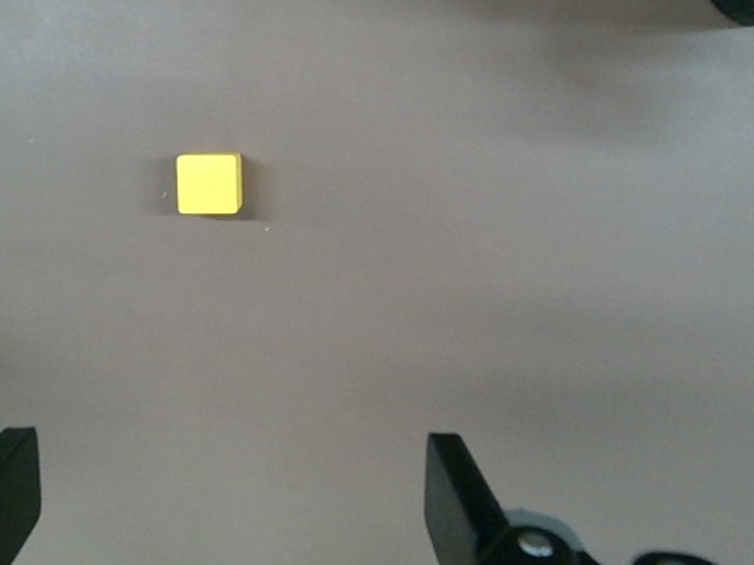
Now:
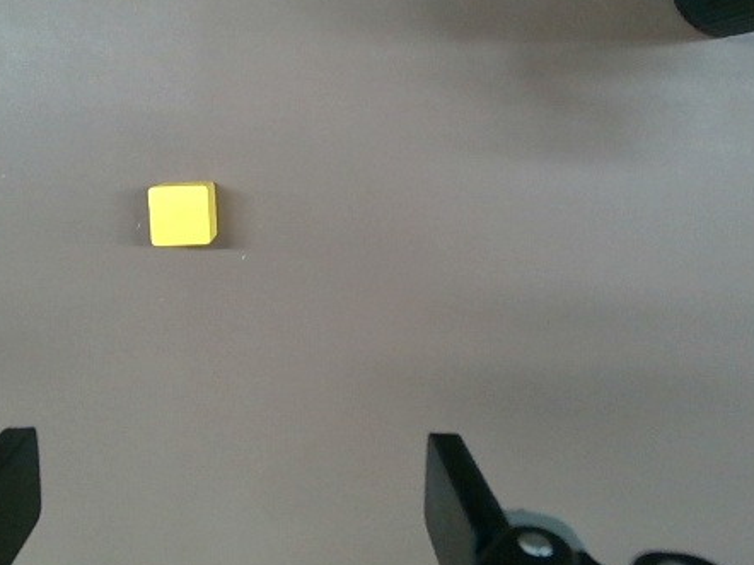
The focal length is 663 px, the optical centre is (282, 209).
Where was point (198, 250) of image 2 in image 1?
[224, 219]
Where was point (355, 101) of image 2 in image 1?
[383, 77]
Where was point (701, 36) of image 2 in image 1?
[731, 24]
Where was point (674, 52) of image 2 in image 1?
[703, 39]
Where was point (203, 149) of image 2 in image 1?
[231, 120]
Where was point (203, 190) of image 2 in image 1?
[231, 160]
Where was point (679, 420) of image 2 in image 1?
[690, 404]
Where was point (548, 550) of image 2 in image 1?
on the gripper
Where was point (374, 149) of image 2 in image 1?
[400, 126]
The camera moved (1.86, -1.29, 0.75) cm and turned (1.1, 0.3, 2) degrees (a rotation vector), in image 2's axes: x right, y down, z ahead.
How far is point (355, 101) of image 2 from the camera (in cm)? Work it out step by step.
In image 1: (383, 77)
Lens distortion: small
Without the rotation = (383, 77) rotated by (-1.1, -0.3, -2) degrees = (375, 87)
Shift in x = 375 − 355 = 20 px
Pixels from centre = 375 − 282 = 93 px
Depth = (focal length × move right − pixels from centre × move ahead) / shift = (663 × 1.86 − 93 × 0.75) / 20 = (1233.18 − 69.75) / 20 = 1163.43 / 20 = 58.2 cm
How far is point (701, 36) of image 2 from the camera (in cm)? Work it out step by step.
In image 1: (731, 24)
Lens distortion: small
Without the rotation = (731, 24) rotated by (-1.1, -0.3, -2) degrees = (717, 23)
Shift in x = 717 − 701 = 16 px
Pixels from centre = 717 − 282 = 435 px
Depth = (focal length × move right − pixels from centre × move ahead) / shift = (663 × 1.86 − 435 × 0.75) / 16 = (1233.18 − 326.25) / 16 = 906.93 / 16 = 56.7 cm
